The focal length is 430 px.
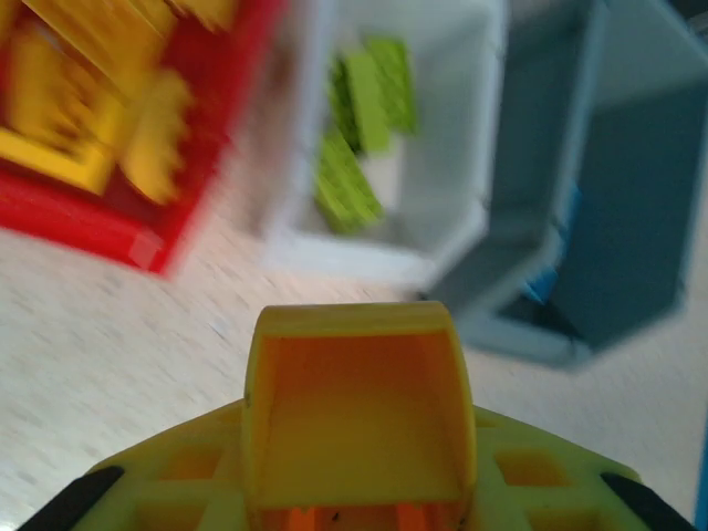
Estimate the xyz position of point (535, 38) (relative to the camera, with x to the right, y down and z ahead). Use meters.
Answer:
(0.117, -0.145, 0.273)

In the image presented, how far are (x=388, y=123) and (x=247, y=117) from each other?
3.72 inches

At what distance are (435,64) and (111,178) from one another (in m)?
0.22

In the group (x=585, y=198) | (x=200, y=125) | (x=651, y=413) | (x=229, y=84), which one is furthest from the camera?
(x=651, y=413)

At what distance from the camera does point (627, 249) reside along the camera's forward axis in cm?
32.6

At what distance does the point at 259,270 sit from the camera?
268mm

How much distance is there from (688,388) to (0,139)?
0.70m

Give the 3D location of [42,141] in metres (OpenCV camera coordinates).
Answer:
(-0.137, -0.054, 0.187)

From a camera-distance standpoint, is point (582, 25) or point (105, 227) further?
point (582, 25)

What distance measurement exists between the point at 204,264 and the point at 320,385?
0.663 feet

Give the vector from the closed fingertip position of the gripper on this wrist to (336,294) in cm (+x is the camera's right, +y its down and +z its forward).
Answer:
(-1.3, -1.4, 20.1)

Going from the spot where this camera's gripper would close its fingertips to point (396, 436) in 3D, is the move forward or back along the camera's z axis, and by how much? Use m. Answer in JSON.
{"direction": "back", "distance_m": 0.031}

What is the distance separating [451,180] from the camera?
0.27m

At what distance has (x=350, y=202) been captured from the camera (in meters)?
0.27

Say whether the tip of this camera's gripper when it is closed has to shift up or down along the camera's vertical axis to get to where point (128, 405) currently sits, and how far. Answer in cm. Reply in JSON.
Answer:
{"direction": "down", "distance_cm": 4.3}

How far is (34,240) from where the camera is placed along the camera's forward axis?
0.21 meters

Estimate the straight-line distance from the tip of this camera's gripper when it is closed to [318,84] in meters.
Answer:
0.16

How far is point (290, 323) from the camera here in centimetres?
6.3

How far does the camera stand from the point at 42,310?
214mm

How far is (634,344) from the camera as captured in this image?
0.47 meters

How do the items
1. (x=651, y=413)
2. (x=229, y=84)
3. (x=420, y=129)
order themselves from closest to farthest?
1. (x=229, y=84)
2. (x=420, y=129)
3. (x=651, y=413)

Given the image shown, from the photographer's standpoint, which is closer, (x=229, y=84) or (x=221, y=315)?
(x=229, y=84)

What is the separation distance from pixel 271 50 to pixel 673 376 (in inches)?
22.44

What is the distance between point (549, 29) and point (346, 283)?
0.21 m

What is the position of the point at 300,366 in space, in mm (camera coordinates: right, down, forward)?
(-9, 17, 71)

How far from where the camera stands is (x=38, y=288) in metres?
0.21

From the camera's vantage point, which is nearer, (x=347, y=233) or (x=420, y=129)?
(x=347, y=233)
